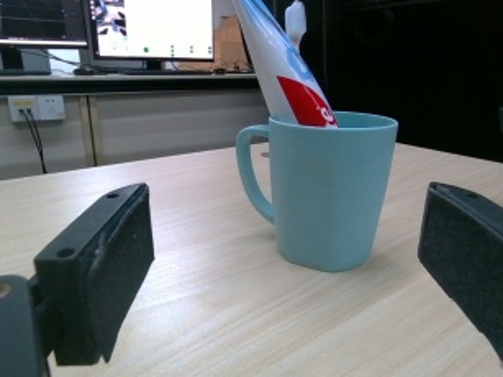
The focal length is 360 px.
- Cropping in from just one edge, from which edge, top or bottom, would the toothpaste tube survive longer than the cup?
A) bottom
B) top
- A
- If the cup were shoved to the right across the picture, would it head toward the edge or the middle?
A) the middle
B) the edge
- B
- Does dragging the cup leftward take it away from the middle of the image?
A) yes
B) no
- B
